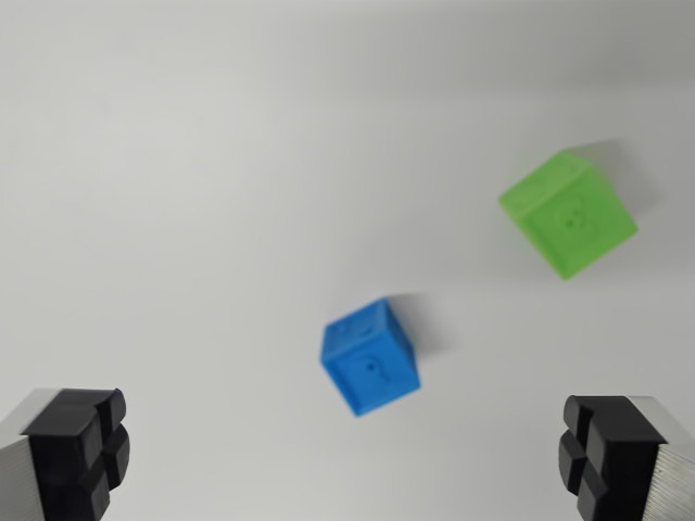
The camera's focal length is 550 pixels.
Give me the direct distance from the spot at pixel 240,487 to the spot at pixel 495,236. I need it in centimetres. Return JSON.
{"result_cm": 30.8}
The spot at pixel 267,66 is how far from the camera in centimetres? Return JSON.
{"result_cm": 36.5}
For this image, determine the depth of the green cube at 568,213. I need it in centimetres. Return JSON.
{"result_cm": 34.1}
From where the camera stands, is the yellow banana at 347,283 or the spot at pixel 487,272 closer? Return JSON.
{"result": null}
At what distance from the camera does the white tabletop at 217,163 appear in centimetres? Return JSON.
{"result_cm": 38.7}
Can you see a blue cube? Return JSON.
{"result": true}
